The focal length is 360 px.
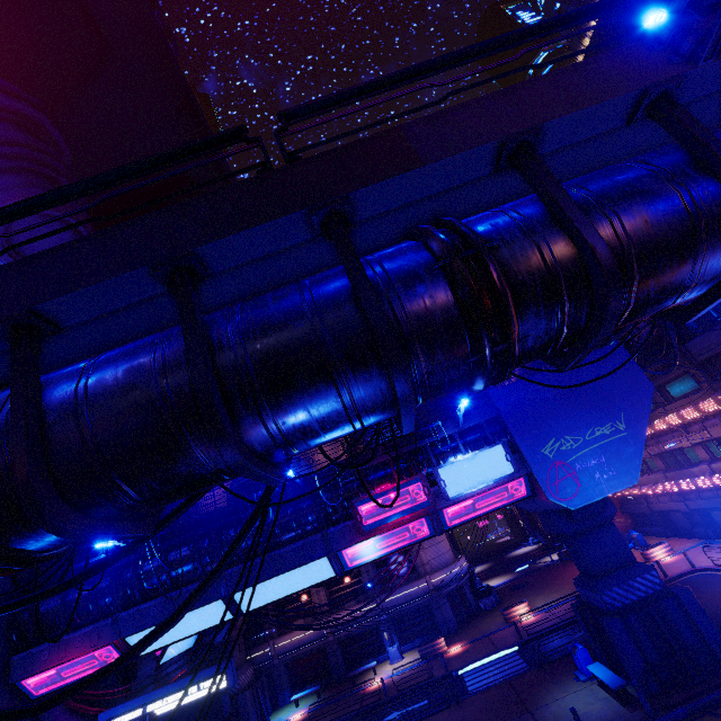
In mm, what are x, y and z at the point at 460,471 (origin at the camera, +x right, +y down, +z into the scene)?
(4619, 5141, 16703)

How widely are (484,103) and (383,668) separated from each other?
38.0 metres

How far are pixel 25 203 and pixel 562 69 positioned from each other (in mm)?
6092

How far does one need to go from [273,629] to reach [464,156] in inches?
1582

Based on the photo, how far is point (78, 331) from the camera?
12.2 feet

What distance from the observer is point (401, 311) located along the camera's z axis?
3178mm

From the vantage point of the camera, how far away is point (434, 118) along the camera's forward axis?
363 centimetres

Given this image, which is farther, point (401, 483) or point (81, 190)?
point (401, 483)

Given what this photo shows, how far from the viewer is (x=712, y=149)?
3.27 meters

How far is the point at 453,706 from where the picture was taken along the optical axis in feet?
65.0

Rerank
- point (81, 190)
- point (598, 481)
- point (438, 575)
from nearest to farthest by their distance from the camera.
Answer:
point (81, 190) → point (598, 481) → point (438, 575)

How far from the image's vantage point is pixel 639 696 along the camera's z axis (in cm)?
1396

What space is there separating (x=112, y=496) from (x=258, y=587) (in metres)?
16.1

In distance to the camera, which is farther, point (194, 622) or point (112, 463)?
point (194, 622)

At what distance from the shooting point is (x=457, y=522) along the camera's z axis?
672 inches

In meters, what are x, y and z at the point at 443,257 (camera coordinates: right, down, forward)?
(0.75, -0.93, 3.26)

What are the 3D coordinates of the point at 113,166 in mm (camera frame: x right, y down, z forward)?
(-36140, -28402, 52688)

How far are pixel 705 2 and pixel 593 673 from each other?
992 inches

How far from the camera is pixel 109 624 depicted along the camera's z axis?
1611 centimetres

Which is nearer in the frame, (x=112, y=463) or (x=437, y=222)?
(x=112, y=463)

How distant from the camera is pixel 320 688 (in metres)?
30.7

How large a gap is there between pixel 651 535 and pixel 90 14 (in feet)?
263

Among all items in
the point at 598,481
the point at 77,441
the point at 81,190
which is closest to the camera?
the point at 77,441
